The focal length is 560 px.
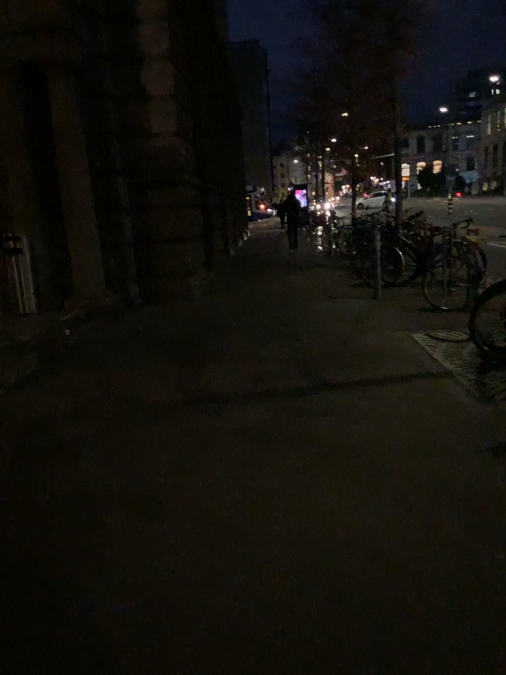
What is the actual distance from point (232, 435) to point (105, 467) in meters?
0.81

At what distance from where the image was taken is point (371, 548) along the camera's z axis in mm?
2342

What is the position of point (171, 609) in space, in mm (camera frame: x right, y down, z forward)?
(-294, 1018, 2039)

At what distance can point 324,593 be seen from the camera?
209 cm

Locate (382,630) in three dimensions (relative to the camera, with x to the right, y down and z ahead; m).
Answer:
(0.44, 1.02, 1.90)

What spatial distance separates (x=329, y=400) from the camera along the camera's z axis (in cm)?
408

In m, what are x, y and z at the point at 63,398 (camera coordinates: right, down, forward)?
(-1.49, 0.54, 4.41)

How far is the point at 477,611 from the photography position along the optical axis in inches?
77.4

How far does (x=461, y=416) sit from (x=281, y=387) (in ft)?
4.44

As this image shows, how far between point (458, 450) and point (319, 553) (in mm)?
1277

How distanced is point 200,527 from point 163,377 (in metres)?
2.36

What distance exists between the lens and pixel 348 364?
490cm

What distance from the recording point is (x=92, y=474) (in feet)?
10.2

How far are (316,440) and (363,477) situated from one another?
0.54m

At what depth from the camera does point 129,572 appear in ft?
7.41

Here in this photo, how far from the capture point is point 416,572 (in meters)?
2.19

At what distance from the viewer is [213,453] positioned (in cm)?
330
